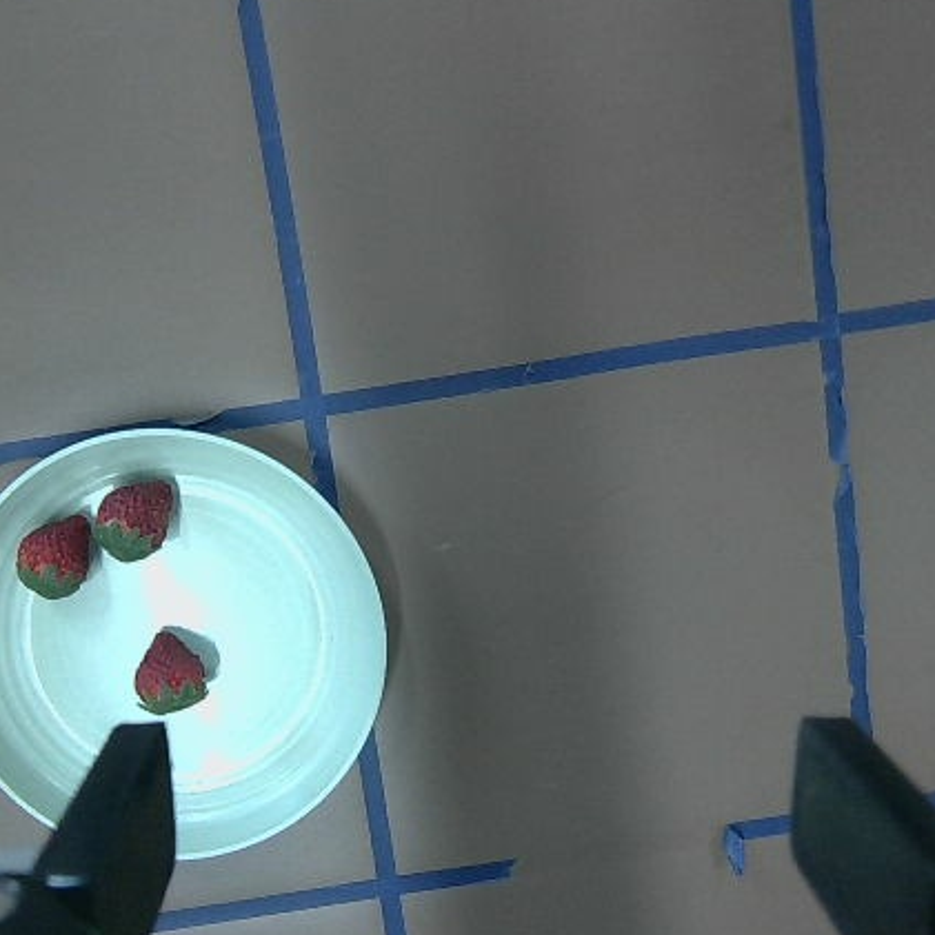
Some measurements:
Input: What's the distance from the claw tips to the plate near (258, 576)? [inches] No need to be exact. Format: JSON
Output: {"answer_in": 13}
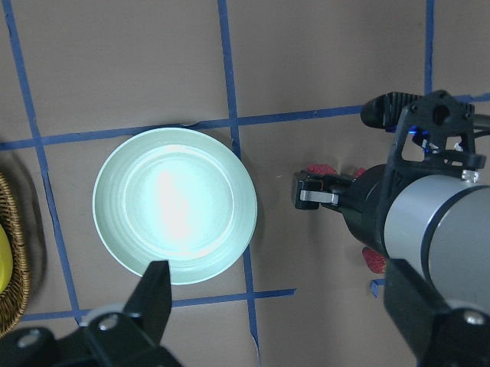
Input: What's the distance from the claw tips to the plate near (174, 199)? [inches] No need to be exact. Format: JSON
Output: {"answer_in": 12}
